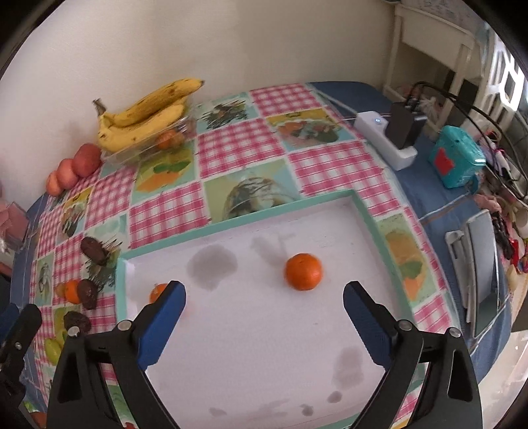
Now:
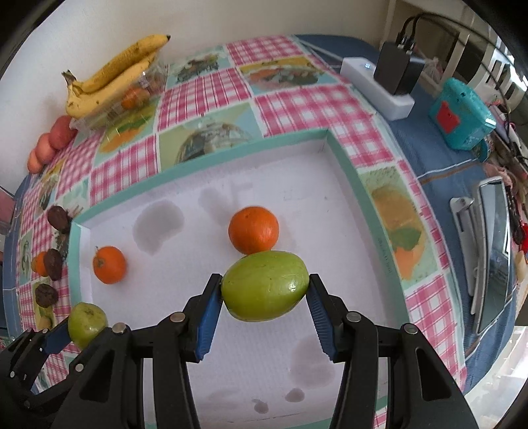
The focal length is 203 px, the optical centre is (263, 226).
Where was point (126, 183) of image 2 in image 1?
[173, 225]
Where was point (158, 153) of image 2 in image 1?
[206, 201]
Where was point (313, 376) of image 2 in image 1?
[348, 380]
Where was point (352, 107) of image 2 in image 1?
[368, 162]
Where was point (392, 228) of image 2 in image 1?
[400, 262]
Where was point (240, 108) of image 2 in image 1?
[276, 164]
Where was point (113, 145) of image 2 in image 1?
[152, 185]
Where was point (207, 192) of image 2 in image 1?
[257, 239]
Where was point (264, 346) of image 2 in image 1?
[311, 360]
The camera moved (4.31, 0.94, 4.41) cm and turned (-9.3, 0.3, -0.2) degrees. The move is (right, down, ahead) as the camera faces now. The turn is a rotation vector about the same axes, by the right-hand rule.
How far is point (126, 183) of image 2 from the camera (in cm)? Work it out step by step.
Same point in image 1: (173, 225)
Lens distortion: too large to triangulate
Depth ≈ 19.5 cm
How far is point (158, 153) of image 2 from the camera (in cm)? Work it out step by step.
Same point in image 1: (206, 201)
Lens distortion: too large to triangulate
Depth ≈ 19.7 cm
